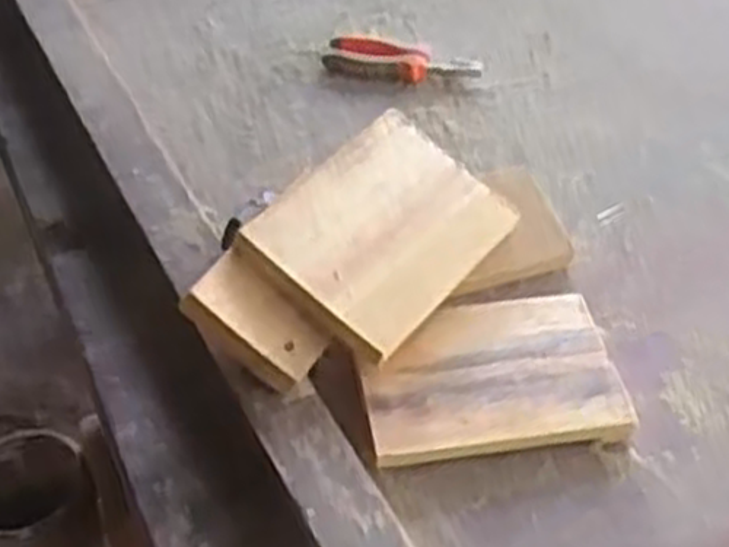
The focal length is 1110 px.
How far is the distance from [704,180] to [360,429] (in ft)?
1.449

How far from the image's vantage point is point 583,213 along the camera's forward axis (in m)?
1.016

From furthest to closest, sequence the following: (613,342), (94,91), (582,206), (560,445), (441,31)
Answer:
(441,31) → (94,91) → (582,206) → (613,342) → (560,445)

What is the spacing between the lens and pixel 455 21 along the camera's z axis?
1.283m

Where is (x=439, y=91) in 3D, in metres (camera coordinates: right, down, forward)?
(0.077, -0.186, 1.130)

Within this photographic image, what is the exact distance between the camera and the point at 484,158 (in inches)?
42.58

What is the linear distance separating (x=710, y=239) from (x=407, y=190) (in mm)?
309

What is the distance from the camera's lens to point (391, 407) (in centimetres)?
80.6

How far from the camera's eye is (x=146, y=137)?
1041mm

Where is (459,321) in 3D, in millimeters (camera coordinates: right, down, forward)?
(75, 38, 867)

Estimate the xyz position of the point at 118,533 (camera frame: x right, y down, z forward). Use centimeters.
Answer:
(-36.2, 38.6, 168.9)

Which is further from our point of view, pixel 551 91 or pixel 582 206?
pixel 551 91

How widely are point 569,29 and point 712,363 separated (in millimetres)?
517

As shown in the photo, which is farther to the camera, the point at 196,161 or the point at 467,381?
the point at 196,161

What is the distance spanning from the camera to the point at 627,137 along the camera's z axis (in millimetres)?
1091

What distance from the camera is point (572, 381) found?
81.9 centimetres

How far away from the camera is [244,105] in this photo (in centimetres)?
114.2

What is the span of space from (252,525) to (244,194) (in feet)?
1.086

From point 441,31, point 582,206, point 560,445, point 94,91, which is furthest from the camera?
point 441,31

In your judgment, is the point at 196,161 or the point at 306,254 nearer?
the point at 306,254

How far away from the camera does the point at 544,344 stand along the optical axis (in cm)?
84.8

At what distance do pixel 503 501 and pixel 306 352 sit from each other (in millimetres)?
180

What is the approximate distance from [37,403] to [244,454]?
4.281 feet
